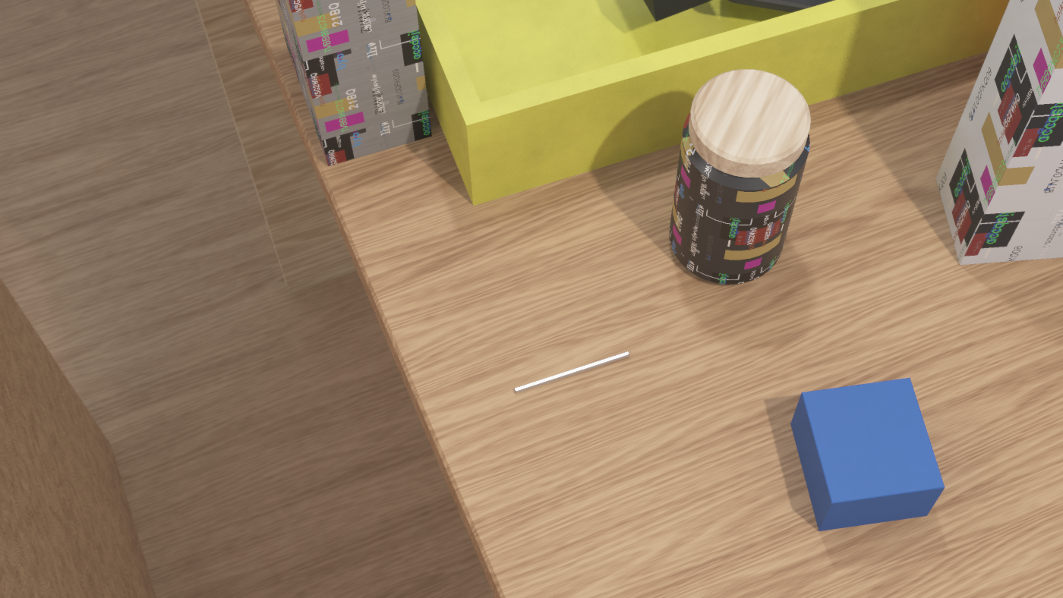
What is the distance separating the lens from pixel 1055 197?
0.716 metres

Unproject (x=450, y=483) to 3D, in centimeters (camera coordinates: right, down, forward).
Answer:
(-4.2, 9.6, 71.7)

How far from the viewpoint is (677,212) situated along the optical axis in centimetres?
73.7

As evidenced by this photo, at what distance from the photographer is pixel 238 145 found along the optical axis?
1.992 meters

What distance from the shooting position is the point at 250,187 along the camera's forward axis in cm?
195.4

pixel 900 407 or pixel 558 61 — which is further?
pixel 558 61

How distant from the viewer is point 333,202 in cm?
79.7

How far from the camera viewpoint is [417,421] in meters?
1.769

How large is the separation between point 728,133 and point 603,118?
0.110 m

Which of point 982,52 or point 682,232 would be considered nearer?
point 682,232

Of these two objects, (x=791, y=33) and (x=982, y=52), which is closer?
(x=791, y=33)

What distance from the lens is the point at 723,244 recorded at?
2.376 feet

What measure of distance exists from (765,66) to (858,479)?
0.246 m

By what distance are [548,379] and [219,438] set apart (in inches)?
43.78

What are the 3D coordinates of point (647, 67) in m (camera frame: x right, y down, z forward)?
(0.062, -0.124, 0.746)

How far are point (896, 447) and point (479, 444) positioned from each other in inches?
8.22

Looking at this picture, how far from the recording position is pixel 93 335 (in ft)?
6.027
